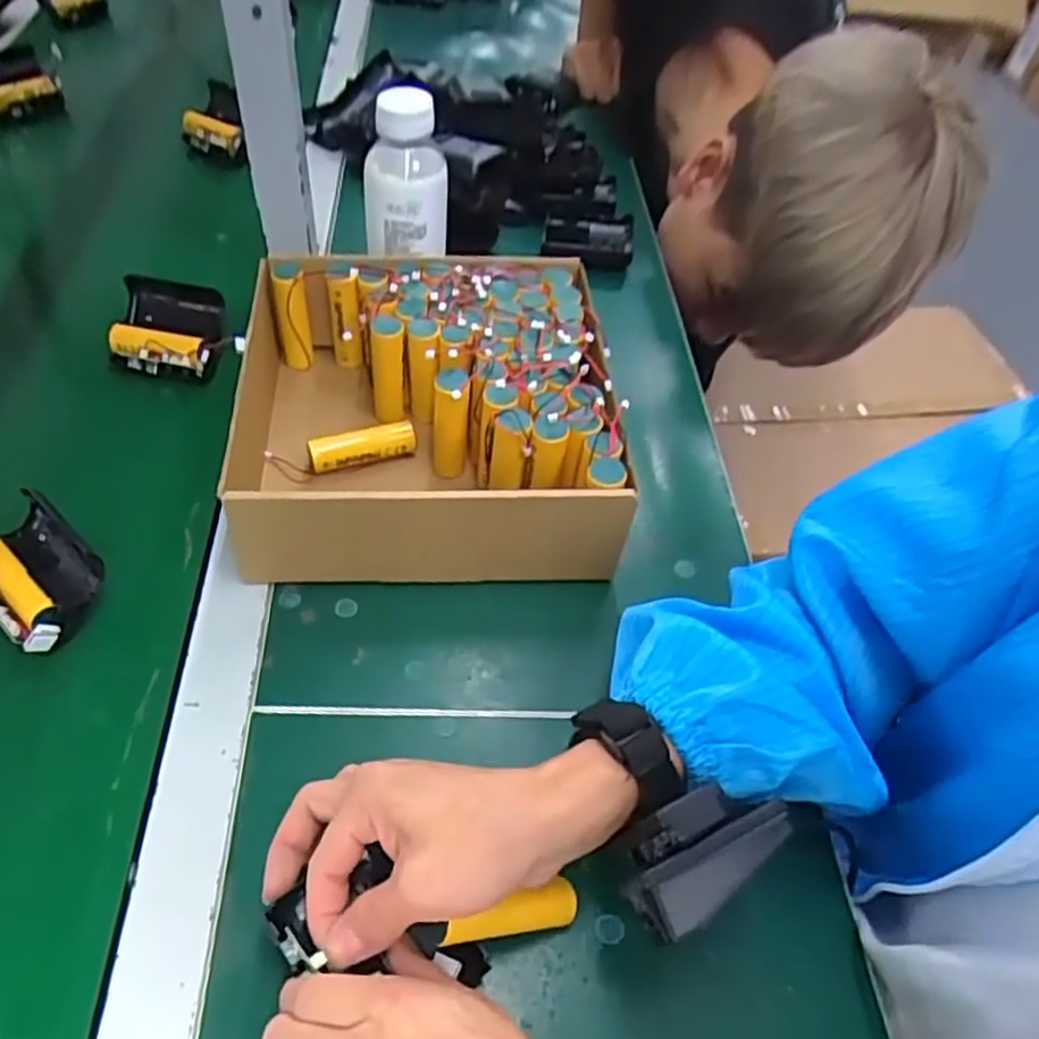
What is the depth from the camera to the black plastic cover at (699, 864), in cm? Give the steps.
Edges: (787, 804), (659, 938)
Actual span across the view ≈ 7.2 cm
Apparent span = sqrt((787 - 659)^2 + (938 - 804)^2) = 185 px
Focal length ≈ 770 px
Depth = focal length * actual span / apparent span = 770 * 7.2 / 185 = 30.0 cm
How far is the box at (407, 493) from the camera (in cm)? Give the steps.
Edges: (217, 488), (638, 488)
Actual span across the view ≈ 27.6 cm
Apparent span = 638 - 217 = 421 px
Depth = focal length * actual span / apparent span = 770 * 27.6 / 421 = 50.5 cm
